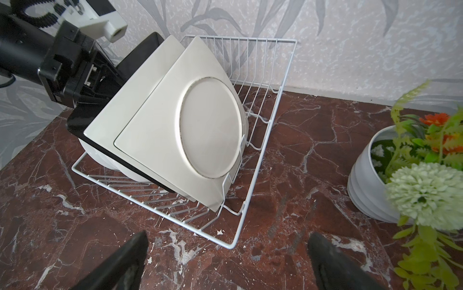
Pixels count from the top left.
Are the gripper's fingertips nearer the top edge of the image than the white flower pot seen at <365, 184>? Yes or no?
No.
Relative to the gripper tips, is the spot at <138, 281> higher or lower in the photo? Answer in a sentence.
In the photo, the spot at <138, 281> appears lower than the gripper tips.
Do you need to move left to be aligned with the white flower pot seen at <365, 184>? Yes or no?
no
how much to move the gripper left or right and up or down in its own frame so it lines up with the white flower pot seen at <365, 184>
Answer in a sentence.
The sideways and vertical offset from the gripper's axis to the white flower pot seen at <365, 184> is 21.2 cm right and 7.0 cm down.
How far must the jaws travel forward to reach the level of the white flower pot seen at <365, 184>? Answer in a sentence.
Along the gripper's pointing direction, the white flower pot seen at <365, 184> lies ahead of the fingertips by 12.9 cm.
